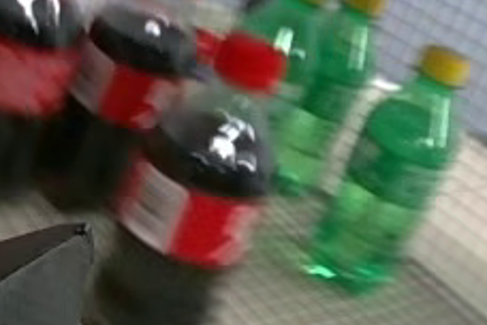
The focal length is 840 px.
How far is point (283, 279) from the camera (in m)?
0.50
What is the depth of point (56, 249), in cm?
9.0
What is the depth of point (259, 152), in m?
0.36
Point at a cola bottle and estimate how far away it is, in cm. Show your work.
Pixel: (186, 210)
Edge pixels: (129, 175), (254, 225)
Size in the image = √((254 − 129)² + (225 − 175)²) = 135 px
Physical size ≈ 5.9 cm
Depth = focal length × physical size ÷ size in the image = 840 × 5.9 ÷ 135 = 36.7 cm
